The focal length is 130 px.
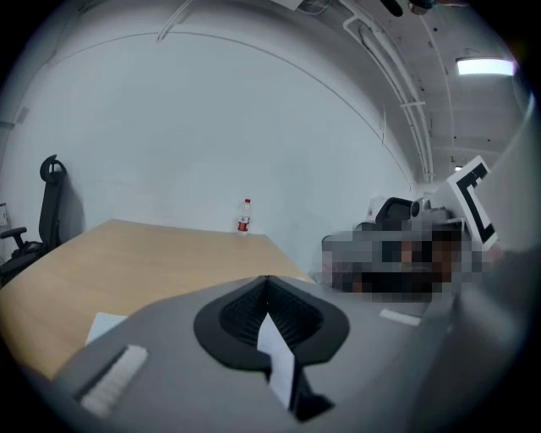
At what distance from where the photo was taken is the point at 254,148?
721 millimetres

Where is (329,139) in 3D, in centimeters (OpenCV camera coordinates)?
(51.6, -63.7, 93.6)

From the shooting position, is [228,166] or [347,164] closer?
[228,166]

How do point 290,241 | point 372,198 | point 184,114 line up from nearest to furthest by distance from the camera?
point 184,114
point 290,241
point 372,198

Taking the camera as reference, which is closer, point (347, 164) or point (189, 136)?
point (189, 136)

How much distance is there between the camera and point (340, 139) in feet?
3.233

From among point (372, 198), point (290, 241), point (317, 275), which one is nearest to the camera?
point (290, 241)

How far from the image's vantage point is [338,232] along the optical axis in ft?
4.076

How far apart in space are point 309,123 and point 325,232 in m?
0.961

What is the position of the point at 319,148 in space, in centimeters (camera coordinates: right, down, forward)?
(41.1, -53.1, 91.5)

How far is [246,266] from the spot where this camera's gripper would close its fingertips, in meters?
0.407

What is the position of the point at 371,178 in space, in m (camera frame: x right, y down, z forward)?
(1.311, -0.468, 1.337)

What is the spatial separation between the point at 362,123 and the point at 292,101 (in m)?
0.998

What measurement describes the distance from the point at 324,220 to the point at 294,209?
364 millimetres

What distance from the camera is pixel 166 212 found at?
606 mm

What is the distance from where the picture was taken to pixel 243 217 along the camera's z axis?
74.3 centimetres

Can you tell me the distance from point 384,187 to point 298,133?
5.814ft

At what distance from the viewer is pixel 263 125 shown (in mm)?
704

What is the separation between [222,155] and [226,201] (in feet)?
0.887

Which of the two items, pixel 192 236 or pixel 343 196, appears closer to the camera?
pixel 192 236

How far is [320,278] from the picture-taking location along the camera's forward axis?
1.072 m

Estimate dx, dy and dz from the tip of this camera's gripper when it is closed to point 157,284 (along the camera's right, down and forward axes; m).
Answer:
(-0.315, 0.141, 0.150)

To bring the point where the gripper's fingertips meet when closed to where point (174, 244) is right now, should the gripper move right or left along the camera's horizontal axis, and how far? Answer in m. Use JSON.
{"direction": "left", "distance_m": 0.421}

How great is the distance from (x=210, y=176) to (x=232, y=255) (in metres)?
0.449

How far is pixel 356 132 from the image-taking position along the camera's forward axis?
106.3 centimetres

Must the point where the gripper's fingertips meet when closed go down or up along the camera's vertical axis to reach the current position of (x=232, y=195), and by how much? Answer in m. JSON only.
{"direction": "up", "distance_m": 0.166}

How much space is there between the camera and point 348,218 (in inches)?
50.26
